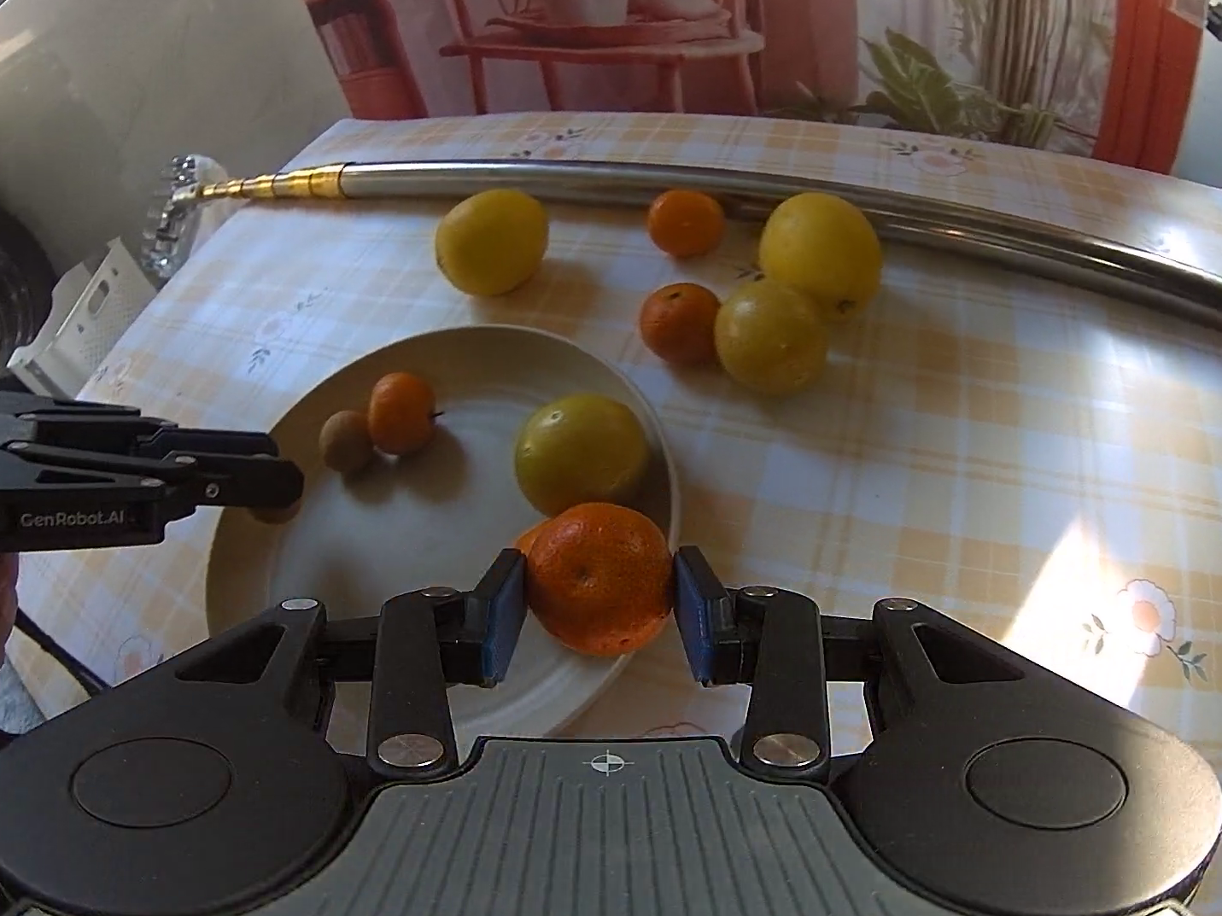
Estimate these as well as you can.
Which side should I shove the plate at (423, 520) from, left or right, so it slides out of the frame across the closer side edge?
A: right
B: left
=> A
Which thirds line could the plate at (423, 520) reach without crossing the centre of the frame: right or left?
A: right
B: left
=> B
